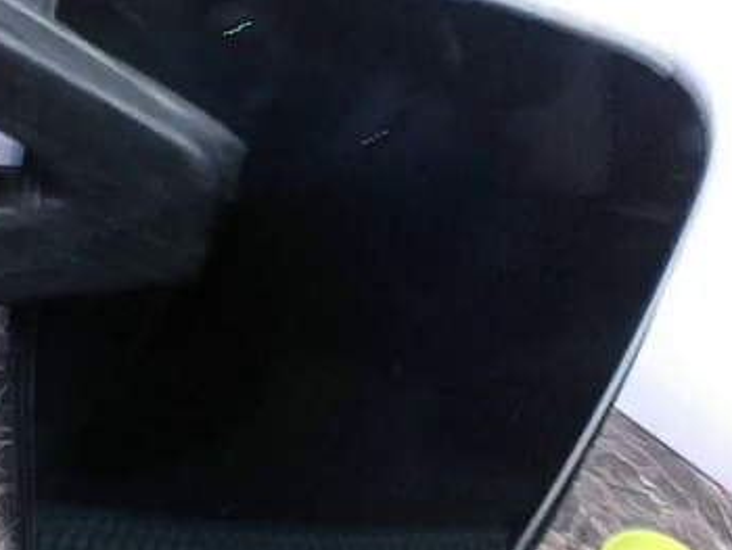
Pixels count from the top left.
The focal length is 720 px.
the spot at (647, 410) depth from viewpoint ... 672 mm
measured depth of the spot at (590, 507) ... 537 mm
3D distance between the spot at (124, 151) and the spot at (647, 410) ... 695 mm
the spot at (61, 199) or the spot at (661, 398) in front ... The spot at (61, 199)
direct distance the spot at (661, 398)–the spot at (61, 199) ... 690 mm
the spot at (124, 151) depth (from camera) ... 65 mm
